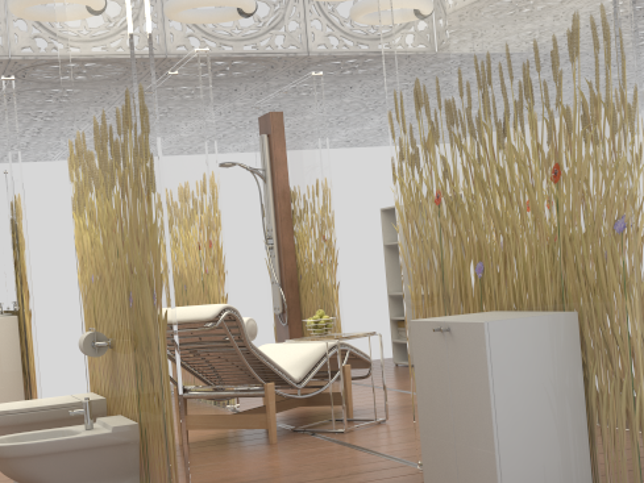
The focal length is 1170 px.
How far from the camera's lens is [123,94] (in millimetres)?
4599

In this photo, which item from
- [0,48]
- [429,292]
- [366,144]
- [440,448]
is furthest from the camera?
[366,144]

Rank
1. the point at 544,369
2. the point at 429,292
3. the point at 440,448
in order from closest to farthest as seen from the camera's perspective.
the point at 544,369 → the point at 440,448 → the point at 429,292

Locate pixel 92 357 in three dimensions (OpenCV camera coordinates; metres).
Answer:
(-1.13, 0.58, 5.82)

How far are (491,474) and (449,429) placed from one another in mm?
312

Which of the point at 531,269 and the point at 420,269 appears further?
the point at 420,269

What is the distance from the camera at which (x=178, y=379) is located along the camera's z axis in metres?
4.41

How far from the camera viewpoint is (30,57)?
928 centimetres

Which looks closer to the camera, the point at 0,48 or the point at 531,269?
the point at 531,269

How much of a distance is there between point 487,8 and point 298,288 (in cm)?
632

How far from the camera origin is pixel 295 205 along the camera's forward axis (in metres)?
10.4

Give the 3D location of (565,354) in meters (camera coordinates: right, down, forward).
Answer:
(0.82, 0.38, 3.89)

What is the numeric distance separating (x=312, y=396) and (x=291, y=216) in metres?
3.34

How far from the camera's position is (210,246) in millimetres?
8439

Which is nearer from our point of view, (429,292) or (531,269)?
(531,269)

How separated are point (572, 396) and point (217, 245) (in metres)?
4.77

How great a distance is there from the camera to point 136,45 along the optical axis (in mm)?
4642

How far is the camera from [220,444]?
6699mm

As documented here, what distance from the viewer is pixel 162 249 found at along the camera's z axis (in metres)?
4.48

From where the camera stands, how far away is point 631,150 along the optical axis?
3.70m

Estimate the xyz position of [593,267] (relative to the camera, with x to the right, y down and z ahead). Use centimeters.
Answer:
(90, 9, 383)

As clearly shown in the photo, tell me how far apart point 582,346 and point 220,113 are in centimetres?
967

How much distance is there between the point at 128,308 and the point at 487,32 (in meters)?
1.83
